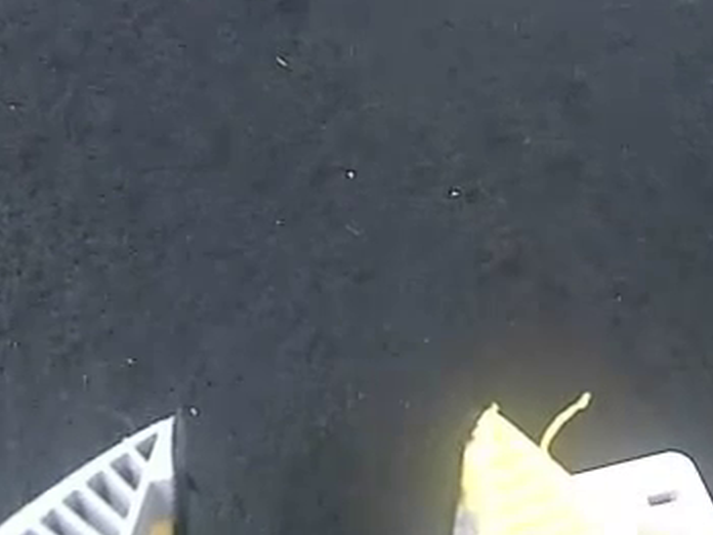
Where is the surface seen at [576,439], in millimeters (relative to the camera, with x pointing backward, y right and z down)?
(-207, 48, 38)

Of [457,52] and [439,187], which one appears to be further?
[457,52]

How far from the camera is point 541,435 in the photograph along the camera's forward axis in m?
0.207

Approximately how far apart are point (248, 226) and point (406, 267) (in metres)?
0.040

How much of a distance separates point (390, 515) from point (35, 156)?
0.128 m

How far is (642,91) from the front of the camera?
0.276 meters

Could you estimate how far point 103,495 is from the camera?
0.109 m

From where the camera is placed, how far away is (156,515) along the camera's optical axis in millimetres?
107

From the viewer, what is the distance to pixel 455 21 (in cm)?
28.6

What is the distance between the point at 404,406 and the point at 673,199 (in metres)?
0.097

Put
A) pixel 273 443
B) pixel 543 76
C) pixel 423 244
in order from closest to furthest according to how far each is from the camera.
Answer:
pixel 273 443 < pixel 423 244 < pixel 543 76

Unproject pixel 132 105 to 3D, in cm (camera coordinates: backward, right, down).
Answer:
(-25.0, -6.1, -4.4)

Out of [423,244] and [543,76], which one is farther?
[543,76]

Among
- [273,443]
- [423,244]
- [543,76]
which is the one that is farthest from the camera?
[543,76]

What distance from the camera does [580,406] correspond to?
212 mm

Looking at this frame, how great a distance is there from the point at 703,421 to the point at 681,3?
147 mm

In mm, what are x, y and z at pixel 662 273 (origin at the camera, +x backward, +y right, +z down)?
(-237, 75, 2)

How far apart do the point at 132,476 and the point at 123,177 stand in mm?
136

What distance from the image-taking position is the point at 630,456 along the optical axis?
20.6 cm

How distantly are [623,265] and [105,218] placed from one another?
12.9cm

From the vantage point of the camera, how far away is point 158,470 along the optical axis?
11.0 cm

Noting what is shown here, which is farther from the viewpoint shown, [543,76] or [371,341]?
[543,76]

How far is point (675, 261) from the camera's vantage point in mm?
240
